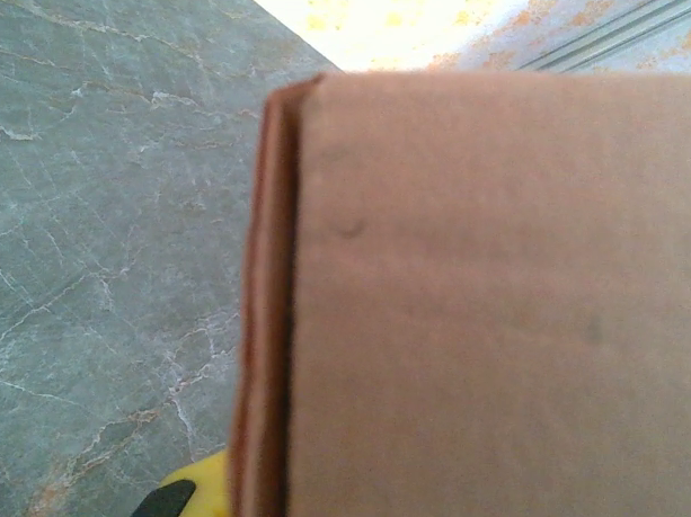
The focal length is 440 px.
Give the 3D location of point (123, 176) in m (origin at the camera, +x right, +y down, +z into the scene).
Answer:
(-0.111, -0.041, 0.217)

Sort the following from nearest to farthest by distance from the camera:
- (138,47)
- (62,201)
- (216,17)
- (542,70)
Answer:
(62,201) < (138,47) < (216,17) < (542,70)

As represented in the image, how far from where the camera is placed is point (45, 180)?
0.182 m

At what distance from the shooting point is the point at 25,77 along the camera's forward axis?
189 millimetres

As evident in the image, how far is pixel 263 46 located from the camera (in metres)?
0.392

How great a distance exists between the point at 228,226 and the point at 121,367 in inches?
4.46

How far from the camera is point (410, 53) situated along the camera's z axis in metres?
0.566

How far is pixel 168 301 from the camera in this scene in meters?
0.217

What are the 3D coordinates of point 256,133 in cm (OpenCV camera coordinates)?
(-6.8, -9.5, 33.6)

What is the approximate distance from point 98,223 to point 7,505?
112mm

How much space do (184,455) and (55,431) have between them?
58 millimetres

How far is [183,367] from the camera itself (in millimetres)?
212

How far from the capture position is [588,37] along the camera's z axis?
2.107 feet

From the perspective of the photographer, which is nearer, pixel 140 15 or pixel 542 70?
pixel 140 15

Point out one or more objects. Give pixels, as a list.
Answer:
- card (486, 305)

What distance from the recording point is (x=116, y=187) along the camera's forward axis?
0.212 m

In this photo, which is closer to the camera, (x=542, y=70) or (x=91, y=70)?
(x=91, y=70)

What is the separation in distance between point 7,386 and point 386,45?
0.518 meters
